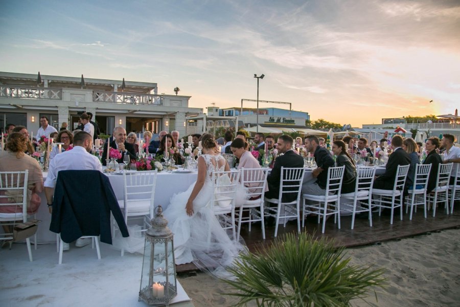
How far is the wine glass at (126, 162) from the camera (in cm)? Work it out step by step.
Edge pixels: (128, 154), (125, 169)
Real span ~ 24.1 cm
Apparent span = sqrt((128 - 125)**2 + (169 - 154)**2) = 15 px
Focal length ~ 310 px
Depth = focal length * real span / apparent span = 310 * 24.1 / 15 = 498.1 cm
